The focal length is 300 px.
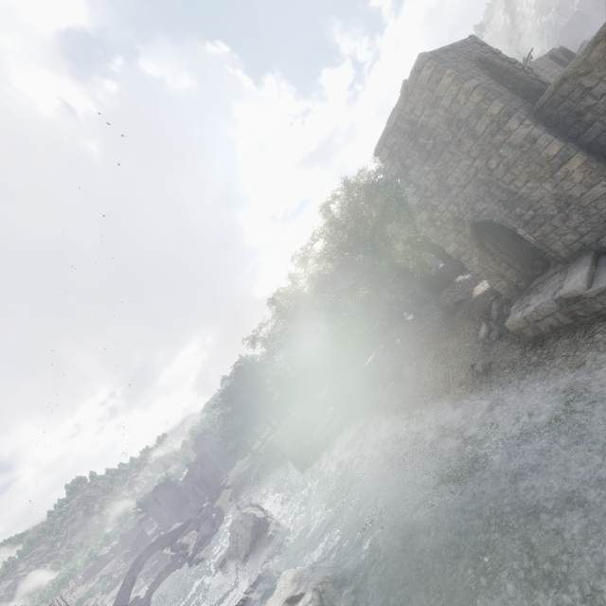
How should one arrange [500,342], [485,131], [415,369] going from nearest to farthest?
[485,131], [500,342], [415,369]

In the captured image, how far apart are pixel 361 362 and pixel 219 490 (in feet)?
135

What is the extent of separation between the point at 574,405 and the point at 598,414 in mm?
767

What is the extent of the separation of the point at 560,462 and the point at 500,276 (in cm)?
838

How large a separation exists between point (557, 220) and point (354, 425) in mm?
19554

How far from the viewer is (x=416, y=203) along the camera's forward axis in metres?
15.0

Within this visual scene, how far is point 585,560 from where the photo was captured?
6906 millimetres

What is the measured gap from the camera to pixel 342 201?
21.3m

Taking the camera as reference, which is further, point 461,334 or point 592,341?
point 461,334

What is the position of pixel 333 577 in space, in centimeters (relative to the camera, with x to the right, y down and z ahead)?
(130, 1158, 1280)

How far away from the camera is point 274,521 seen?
2158 centimetres

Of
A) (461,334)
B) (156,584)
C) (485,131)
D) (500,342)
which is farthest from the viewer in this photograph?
(156,584)

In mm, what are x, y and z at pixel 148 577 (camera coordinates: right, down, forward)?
(-34297, 60727, 67125)

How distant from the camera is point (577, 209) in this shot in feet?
36.9

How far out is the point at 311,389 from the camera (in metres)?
57.2

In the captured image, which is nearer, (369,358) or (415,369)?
(415,369)

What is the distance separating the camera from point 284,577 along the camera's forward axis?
15203mm

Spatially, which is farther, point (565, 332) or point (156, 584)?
point (156, 584)

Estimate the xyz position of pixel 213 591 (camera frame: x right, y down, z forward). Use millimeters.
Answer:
(-6995, 22540, 23688)

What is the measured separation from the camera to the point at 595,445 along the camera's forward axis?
332 inches

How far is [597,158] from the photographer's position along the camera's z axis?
10.7 m

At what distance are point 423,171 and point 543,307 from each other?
7582 mm

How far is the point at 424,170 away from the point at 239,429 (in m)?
37.3
